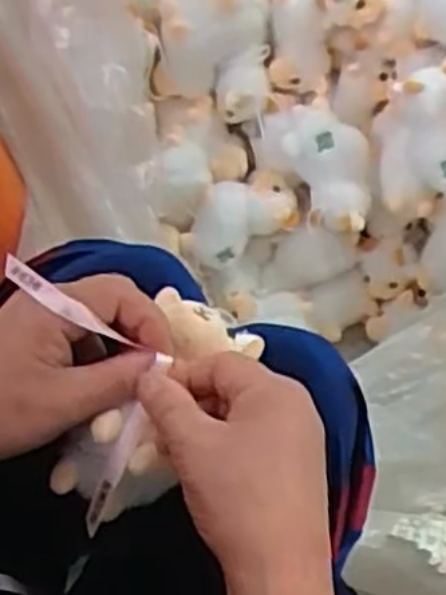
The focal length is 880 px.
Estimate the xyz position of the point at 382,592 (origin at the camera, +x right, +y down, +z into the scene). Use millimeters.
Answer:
(131, 242, 700)

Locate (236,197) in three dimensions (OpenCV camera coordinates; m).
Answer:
(0.013, -0.094, 0.894)

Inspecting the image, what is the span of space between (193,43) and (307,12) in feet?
0.39

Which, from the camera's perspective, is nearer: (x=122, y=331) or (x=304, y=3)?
(x=122, y=331)

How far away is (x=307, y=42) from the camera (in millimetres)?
910

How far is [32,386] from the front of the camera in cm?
41.8

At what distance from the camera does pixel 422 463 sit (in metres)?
0.73

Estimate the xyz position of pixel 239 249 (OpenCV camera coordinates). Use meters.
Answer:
(0.016, -0.045, 0.913)

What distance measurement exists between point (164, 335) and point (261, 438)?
0.09 metres

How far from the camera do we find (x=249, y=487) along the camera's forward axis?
1.212ft

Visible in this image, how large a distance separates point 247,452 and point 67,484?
0.435 ft

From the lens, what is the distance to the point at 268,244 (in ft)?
3.04

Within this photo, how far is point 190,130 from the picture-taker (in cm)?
91.1

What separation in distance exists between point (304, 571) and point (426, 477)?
0.40 m

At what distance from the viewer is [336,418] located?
1.702ft

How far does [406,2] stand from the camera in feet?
2.85

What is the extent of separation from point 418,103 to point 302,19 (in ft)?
0.51

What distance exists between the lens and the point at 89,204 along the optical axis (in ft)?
2.61

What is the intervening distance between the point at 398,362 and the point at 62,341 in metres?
0.42
